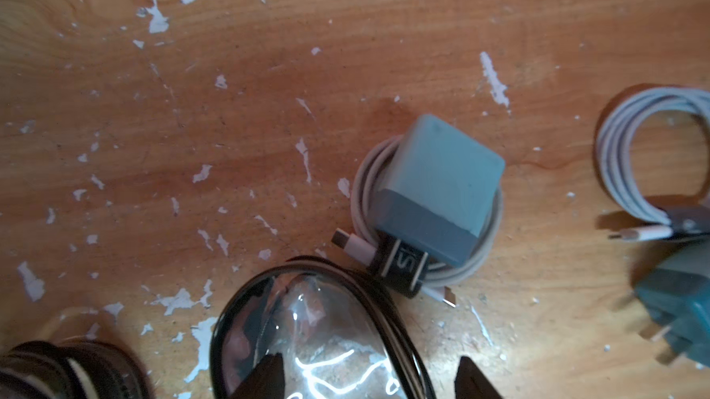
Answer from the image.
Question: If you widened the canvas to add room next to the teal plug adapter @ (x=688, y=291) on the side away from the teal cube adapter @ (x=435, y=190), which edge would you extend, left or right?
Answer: right

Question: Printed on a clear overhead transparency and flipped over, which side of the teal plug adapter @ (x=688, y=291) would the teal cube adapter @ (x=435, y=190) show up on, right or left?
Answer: right

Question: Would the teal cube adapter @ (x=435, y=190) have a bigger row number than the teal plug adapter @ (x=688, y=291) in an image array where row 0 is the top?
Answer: no

